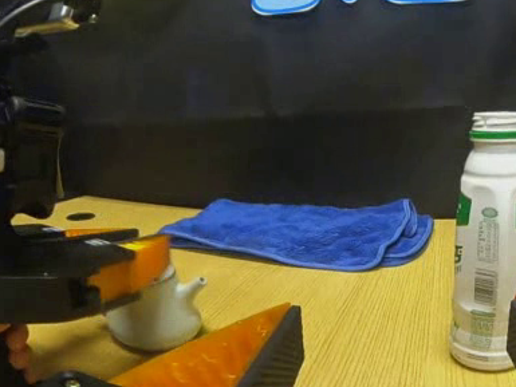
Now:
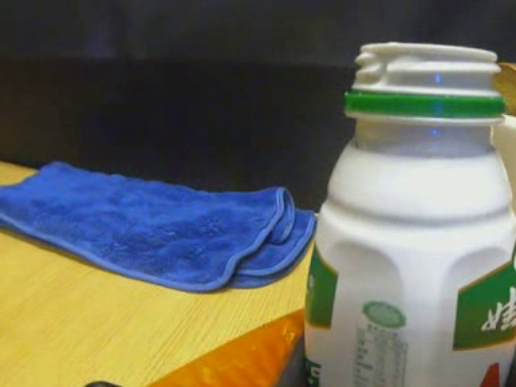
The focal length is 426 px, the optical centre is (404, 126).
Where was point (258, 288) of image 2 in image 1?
[400, 265]
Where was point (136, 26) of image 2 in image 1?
[276, 88]
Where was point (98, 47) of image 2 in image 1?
[246, 106]
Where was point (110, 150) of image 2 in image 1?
[264, 183]
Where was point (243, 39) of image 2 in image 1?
[364, 92]
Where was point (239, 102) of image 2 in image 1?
[367, 139]
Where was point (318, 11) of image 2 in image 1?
[417, 66]
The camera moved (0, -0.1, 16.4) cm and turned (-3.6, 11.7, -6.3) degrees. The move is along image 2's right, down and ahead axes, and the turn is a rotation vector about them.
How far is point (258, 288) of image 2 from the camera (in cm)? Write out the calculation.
Same point in image 1: (400, 265)
Lens distortion: too large to triangulate
Depth by eye ≈ 31.1 cm
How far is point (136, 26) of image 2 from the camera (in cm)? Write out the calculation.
Same point in image 1: (276, 88)
Lens distortion: too large to triangulate
Depth by eye ≈ 41.2 cm
